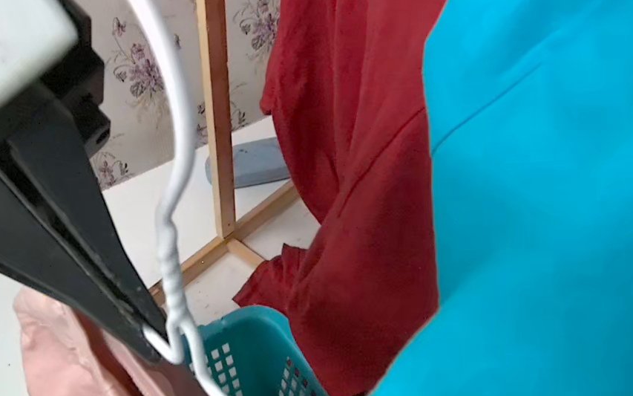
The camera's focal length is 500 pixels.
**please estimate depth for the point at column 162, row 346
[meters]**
Around 0.146 metres.

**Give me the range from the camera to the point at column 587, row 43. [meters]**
Around 0.169 metres.

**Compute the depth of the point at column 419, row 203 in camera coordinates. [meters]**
Around 0.261 metres.

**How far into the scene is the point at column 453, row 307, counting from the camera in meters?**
Around 0.144 metres.

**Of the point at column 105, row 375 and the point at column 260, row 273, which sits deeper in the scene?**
The point at column 260, row 273.

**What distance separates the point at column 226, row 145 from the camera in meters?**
Around 0.524 metres.

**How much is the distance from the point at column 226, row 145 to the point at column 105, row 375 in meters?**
Around 0.343 metres.

